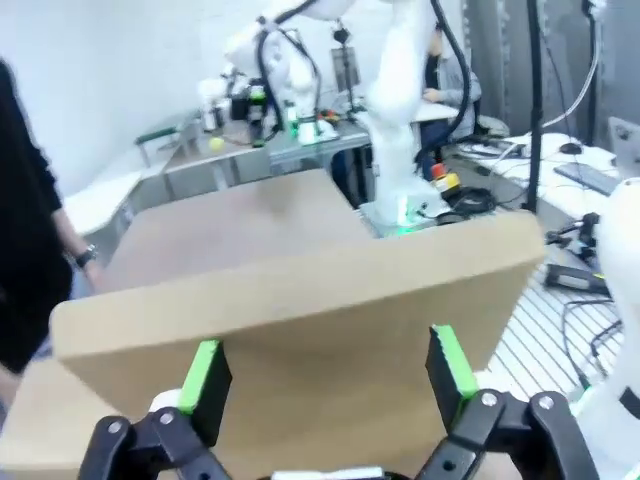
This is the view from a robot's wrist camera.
- Estimate how far from the lens the surface at (415, 105) is. I need it in centimetres. Answer in a sentence.
- In camera coordinates, the surface at (415, 105) has a depth of 82.1 cm.
- How far would I have to move to get from the surface at (310, 214) to the surface at (415, 105) in a straight line, in centimetres? Answer in a sentence.
- The segment joining the surface at (310, 214) and the surface at (415, 105) has a length of 37.3 cm.
- Quick check: how far is the surface at (57, 428) from the surface at (278, 394), in centimetres? Answer in a sentence.
- Between the surface at (57, 428) and the surface at (278, 394), the distance is 28.9 cm.
- So how far is the surface at (444, 119) from the surface at (585, 154), in centimetres? Answer in a sentence.
- The surface at (444, 119) and the surface at (585, 154) sit about 110.5 cm from each other.
- The surface at (278, 394) and the surface at (444, 119): which one is nearer to the camera? Answer in a sentence.
- The nearer to the camera, of the surface at (278, 394) and the surface at (444, 119), is the surface at (278, 394).
